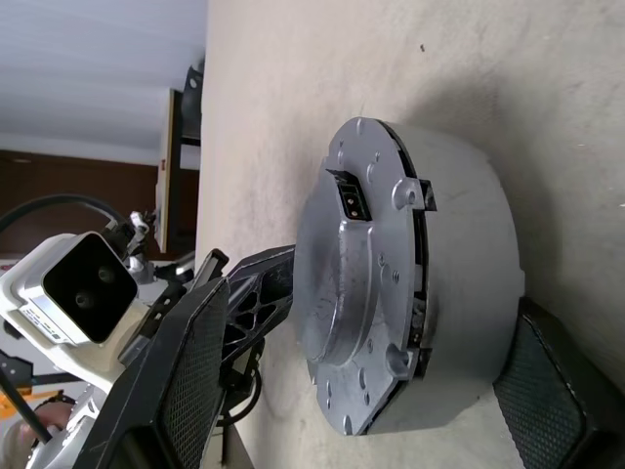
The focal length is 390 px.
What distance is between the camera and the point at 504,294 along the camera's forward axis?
0.076m

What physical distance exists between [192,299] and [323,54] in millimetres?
168

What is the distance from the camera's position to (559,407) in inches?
2.59

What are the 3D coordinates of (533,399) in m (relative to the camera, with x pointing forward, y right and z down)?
(0.072, 0.042, 0.031)

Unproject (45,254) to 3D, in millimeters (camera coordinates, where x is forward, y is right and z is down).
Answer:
(173, -119, 9)

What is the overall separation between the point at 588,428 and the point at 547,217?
46mm

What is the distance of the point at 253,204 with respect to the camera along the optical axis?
0.332 m

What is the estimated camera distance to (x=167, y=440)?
0.061m

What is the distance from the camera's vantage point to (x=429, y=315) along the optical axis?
0.238 ft

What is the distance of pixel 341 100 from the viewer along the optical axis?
188 mm

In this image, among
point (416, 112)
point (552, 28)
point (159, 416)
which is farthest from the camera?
point (416, 112)

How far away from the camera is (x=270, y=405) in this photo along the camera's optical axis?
26.2 centimetres

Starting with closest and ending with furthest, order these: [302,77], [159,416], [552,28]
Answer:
[159,416]
[552,28]
[302,77]

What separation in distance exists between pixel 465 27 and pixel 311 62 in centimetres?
12.6

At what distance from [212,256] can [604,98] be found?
0.515 ft

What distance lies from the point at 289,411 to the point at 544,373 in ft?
0.609

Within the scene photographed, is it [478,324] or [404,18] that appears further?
[404,18]

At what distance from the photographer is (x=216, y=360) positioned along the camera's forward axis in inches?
3.46

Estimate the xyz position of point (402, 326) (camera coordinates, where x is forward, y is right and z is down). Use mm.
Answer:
(73, 18, 17)

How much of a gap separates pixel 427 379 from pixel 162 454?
0.175ft

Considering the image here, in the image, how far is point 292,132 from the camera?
0.250 metres

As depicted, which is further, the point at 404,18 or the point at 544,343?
the point at 404,18
